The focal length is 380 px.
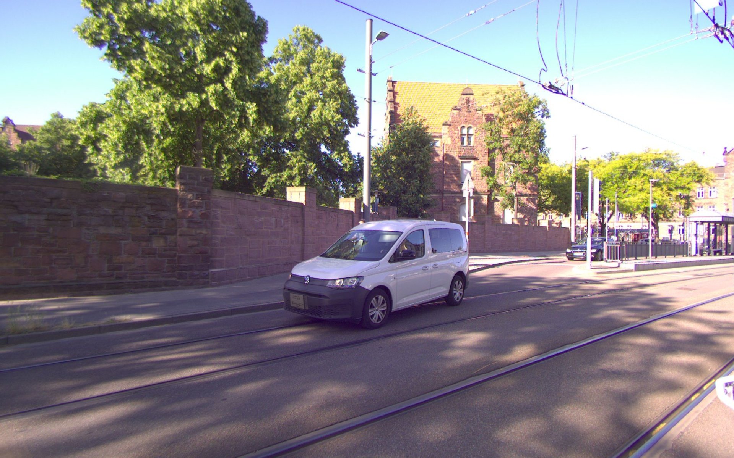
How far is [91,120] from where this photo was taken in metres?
16.6

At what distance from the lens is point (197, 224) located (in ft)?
29.3

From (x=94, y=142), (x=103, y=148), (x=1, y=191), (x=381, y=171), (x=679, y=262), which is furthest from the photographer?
(x=381, y=171)

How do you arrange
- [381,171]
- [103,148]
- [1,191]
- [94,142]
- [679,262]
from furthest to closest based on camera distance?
[381,171], [679,262], [94,142], [103,148], [1,191]

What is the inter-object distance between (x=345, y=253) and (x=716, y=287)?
36.6ft

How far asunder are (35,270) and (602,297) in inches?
483

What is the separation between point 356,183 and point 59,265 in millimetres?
27922

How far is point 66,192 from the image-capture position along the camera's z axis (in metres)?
7.66

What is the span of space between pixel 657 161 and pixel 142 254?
201 feet

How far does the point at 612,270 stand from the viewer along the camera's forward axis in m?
15.4

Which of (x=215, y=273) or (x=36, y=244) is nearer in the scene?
(x=36, y=244)

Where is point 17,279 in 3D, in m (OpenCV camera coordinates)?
(-6.82, 0.89, 7.29)

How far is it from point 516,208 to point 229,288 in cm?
4147

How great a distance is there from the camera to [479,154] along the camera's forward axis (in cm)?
4354

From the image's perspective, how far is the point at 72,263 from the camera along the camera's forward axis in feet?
25.4

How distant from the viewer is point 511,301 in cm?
842

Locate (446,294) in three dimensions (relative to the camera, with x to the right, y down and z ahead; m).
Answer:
(1.87, 1.47, 9.14)

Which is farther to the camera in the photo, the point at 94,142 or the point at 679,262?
the point at 679,262

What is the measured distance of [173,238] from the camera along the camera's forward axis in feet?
28.7

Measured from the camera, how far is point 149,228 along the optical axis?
27.7 feet

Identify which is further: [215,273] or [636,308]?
[215,273]

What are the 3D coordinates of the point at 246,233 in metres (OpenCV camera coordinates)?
(-3.39, 0.04, 10.34)

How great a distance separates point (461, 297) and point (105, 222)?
7976 millimetres
